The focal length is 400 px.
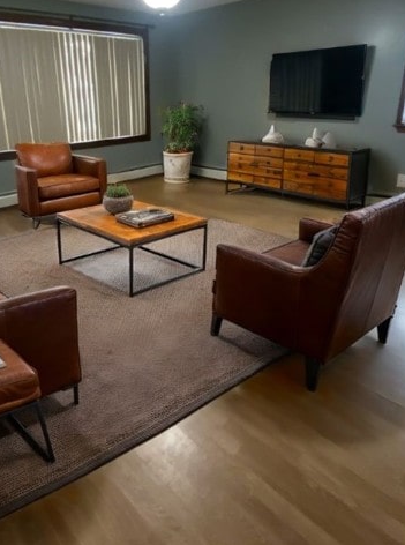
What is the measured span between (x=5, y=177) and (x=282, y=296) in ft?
13.6

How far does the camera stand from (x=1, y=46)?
165 inches

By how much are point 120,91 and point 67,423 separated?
5.11 meters

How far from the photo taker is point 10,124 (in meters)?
4.57

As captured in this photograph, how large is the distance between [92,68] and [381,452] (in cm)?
534

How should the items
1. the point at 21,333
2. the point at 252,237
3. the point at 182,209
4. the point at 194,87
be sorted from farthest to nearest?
the point at 194,87, the point at 182,209, the point at 252,237, the point at 21,333

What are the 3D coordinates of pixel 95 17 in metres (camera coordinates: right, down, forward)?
(-1.43, -3.42, 4.89)

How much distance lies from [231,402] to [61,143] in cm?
362

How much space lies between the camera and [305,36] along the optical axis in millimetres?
4744

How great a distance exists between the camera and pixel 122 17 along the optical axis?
523 cm

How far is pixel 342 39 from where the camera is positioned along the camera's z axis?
14.7 ft

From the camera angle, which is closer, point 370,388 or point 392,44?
point 370,388

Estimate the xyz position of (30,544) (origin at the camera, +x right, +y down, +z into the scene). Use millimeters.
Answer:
(-550, 845, 1351)

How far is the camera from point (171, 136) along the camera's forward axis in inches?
234

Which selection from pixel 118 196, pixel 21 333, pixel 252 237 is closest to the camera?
pixel 21 333

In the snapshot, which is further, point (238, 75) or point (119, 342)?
point (238, 75)

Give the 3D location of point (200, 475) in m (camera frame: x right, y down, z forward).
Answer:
(-0.02, 0.74, 1.63)

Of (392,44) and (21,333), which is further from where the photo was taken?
(392,44)

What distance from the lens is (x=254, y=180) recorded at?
5.32 m

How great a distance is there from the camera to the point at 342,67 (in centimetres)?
451

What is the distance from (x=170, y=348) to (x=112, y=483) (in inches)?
33.0

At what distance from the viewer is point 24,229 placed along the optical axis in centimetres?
403

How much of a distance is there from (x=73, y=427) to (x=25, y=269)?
176cm
